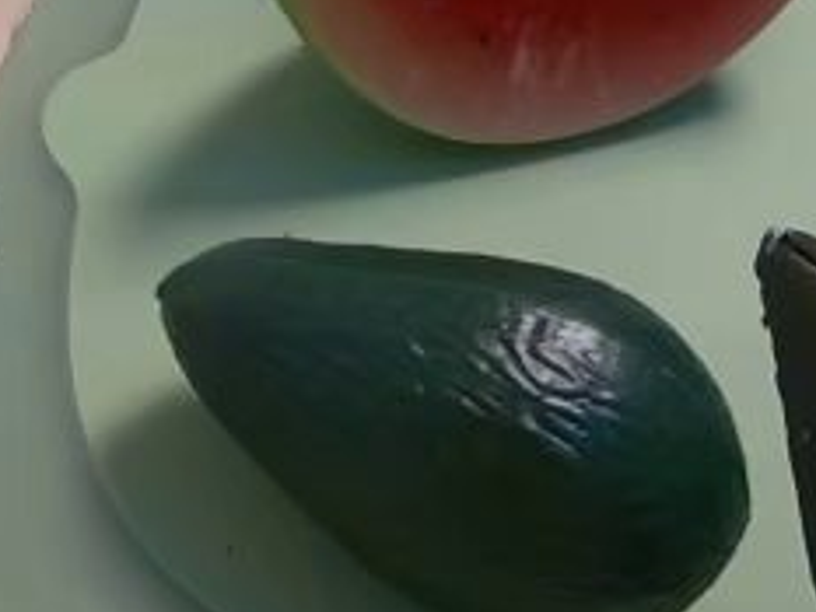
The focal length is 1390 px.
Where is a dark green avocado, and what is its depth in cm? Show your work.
Position in the image: (492, 424)
Edges: (172, 273), (729, 552)
Size in pixels = √((729 - 172)² + (552 - 273)²) = 623 px
Physical size ≈ 9.3 cm
Depth = focal length × physical size / size in pixels = 1390 × 9.3 / 623 = 20.7 cm
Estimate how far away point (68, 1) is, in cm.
31.1
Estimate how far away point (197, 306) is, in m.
0.217
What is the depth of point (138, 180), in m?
0.281
